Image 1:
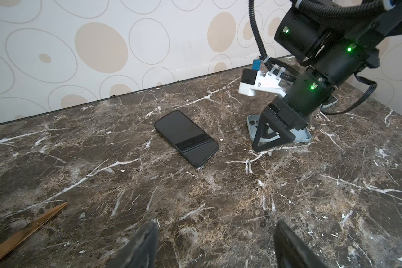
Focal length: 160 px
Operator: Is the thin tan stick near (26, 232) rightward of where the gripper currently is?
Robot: No
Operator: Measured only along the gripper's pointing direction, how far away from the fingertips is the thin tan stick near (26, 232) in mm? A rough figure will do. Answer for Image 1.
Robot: 91 millimetres
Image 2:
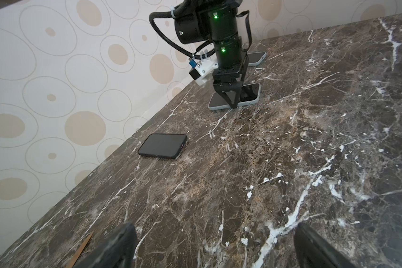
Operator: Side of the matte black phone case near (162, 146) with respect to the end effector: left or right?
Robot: Left
